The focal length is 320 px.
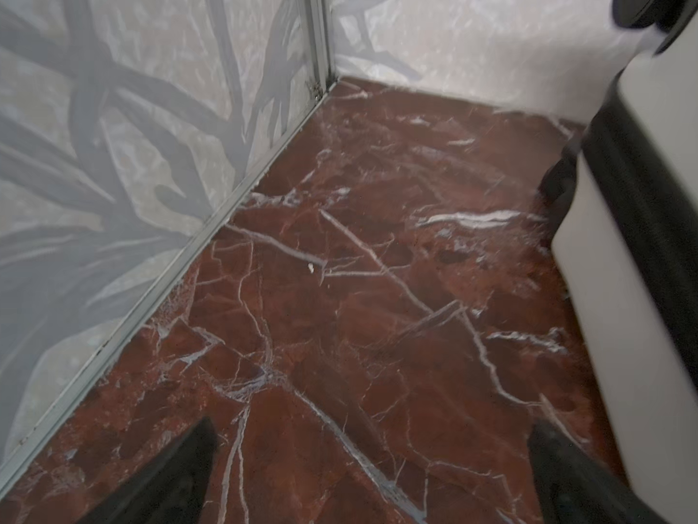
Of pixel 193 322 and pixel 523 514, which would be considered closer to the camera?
pixel 523 514

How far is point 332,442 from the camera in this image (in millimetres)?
207

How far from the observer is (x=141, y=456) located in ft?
0.692

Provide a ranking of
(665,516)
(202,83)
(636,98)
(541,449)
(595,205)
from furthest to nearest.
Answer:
(202,83) → (595,205) → (636,98) → (665,516) → (541,449)

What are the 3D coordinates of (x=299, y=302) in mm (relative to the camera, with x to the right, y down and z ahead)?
(-39, 30, 263)

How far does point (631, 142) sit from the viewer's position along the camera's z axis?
0.173 m

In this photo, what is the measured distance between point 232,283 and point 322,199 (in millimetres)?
114

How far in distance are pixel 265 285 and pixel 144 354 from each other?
96 mm

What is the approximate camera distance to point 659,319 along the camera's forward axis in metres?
0.151

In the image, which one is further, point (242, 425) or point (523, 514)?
point (242, 425)

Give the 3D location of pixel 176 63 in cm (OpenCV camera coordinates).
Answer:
(-15.3, -16.6, 29.8)

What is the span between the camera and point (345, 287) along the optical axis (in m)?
0.268

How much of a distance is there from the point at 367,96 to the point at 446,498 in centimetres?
41.3

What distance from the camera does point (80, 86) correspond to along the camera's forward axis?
0.241 m

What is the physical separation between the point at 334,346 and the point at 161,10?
0.953 feet

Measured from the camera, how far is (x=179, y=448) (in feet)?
0.280

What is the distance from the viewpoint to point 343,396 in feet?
0.727

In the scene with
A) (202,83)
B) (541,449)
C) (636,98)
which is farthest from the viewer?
(202,83)

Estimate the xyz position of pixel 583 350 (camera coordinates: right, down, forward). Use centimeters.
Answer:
(17.1, 6.0, 22.6)

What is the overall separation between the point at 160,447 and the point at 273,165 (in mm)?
256

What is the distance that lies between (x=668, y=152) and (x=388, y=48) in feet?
1.258

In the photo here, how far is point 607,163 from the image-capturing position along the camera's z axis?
7.52 inches
